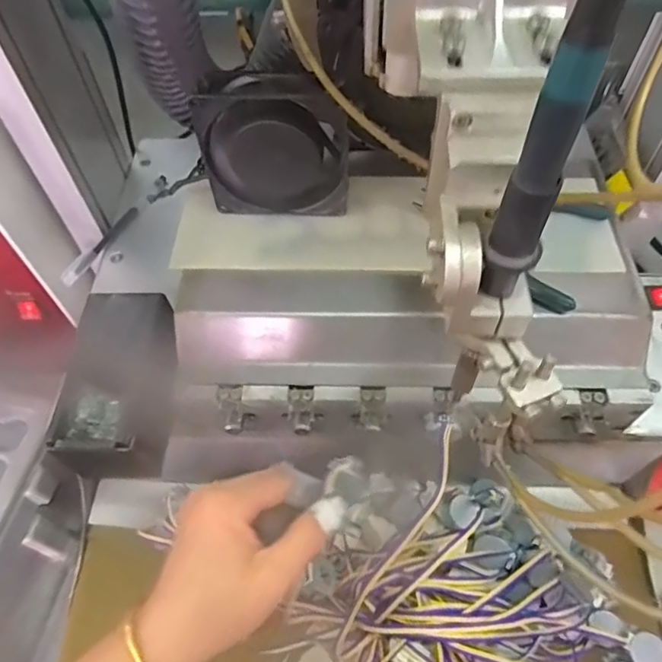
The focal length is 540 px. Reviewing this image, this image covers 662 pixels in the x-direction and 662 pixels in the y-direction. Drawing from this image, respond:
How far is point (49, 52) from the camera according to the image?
1.343 ft

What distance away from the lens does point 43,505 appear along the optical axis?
0.46m

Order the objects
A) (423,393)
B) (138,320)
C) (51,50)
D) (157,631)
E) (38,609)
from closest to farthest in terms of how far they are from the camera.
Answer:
1. (157,631)
2. (423,393)
3. (138,320)
4. (51,50)
5. (38,609)

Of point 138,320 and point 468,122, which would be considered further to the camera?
point 138,320

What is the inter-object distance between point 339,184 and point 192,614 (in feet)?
0.87

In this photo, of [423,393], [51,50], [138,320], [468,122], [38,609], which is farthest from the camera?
[38,609]

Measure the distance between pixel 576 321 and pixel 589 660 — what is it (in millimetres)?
298

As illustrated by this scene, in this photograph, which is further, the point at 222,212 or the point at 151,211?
the point at 151,211

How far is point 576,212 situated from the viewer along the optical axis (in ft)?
1.21

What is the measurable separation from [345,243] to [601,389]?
0.613 feet

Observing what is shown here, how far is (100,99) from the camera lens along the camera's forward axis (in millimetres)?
490

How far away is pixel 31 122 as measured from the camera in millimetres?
391

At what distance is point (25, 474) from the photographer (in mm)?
434

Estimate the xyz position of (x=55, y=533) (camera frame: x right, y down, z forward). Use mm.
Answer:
(-242, 178, 477)

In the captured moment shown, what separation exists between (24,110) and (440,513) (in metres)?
0.41

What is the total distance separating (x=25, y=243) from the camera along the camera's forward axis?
44.9 cm

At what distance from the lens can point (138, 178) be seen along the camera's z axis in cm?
54.3

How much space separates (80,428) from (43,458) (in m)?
0.12

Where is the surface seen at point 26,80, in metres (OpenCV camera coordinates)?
(-0.212, -0.174, 0.377)

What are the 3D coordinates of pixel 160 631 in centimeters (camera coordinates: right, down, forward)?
(-7.8, 13.8, 25.0)

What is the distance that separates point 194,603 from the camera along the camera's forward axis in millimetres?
249

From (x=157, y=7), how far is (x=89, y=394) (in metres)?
0.38

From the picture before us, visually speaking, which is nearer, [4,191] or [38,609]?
[4,191]
